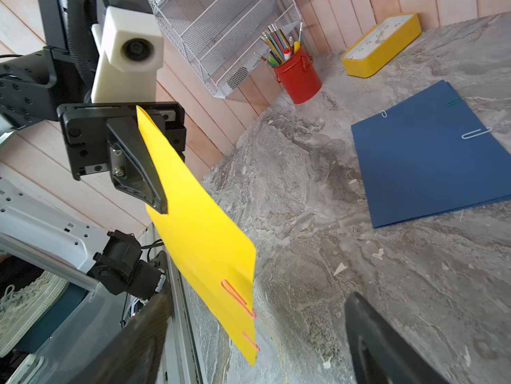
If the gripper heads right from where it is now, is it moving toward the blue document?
Yes.

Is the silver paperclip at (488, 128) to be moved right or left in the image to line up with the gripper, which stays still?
Left.

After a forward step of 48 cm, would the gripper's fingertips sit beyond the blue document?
Yes.

